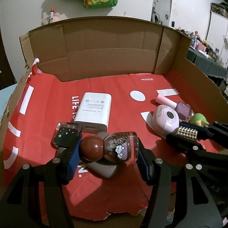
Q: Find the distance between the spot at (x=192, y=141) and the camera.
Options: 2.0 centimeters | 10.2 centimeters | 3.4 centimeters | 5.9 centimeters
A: 10.2 centimeters
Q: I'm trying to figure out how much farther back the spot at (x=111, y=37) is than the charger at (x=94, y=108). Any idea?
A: 2.8 centimeters
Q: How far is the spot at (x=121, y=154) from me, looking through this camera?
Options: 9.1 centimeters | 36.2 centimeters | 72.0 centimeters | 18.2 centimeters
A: 9.1 centimeters
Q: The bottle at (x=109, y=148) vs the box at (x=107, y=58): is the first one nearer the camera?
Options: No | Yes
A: Yes
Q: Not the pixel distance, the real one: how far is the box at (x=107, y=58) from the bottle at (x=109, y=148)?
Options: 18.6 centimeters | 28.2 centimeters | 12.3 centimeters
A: 18.6 centimeters
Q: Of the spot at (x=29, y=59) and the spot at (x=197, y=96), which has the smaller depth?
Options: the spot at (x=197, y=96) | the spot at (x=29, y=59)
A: the spot at (x=29, y=59)
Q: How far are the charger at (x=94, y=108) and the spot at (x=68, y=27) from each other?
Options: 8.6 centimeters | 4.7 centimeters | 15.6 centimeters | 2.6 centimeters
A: 15.6 centimeters
